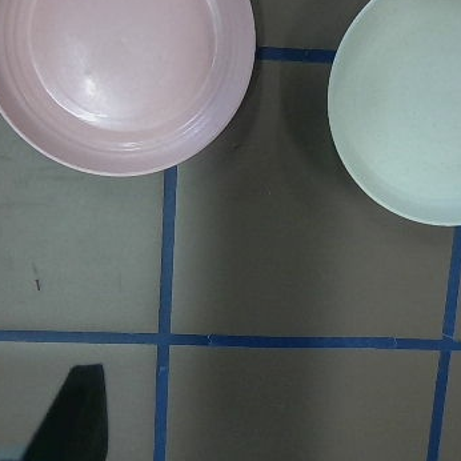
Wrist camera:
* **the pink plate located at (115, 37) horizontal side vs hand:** left
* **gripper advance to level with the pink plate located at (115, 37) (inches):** 13
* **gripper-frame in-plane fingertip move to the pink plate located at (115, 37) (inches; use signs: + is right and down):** -4, -4
